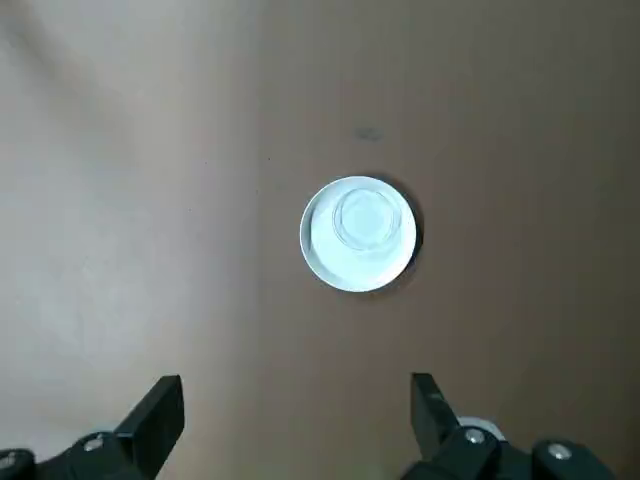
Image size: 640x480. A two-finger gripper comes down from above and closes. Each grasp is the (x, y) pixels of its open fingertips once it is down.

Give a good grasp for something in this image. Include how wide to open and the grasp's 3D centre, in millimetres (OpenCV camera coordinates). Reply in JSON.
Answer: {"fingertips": [[392, 213], [412, 201]], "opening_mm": 37, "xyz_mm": [130, -54, 620]}

